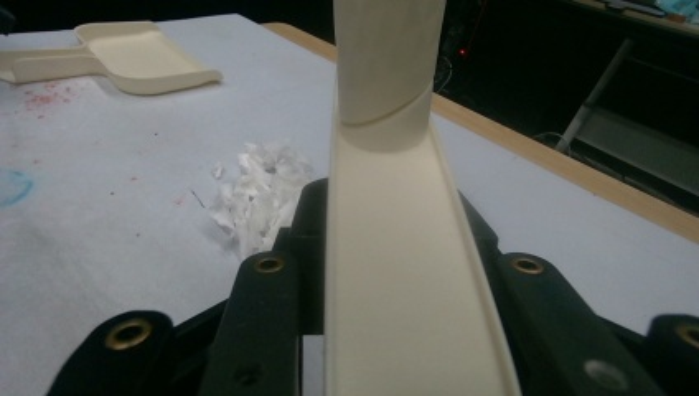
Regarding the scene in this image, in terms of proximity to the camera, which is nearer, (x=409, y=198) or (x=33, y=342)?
(x=409, y=198)

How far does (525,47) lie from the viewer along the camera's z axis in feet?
5.224

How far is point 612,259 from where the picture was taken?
0.907ft

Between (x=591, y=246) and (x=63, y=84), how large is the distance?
0.501 m

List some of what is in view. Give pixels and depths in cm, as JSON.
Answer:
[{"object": "scraps", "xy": [259, 193], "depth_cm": 27.2}]

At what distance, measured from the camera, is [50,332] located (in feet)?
0.567

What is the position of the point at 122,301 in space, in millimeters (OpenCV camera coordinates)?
(-121, 55, 190)

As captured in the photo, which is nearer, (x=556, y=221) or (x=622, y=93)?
(x=556, y=221)

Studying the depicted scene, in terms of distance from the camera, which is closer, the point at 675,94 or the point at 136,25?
the point at 136,25

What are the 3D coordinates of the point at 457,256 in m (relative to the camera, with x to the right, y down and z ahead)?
(0.023, 0.012, 0.075)

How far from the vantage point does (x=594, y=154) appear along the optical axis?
145.7 cm

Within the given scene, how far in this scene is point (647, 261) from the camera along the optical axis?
280mm

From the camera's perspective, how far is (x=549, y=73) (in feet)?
4.985

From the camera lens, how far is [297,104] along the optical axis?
0.393 m

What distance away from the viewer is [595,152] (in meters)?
1.451

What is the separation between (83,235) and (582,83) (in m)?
1.686

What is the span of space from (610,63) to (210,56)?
4.712ft

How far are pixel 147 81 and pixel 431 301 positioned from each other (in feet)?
1.228
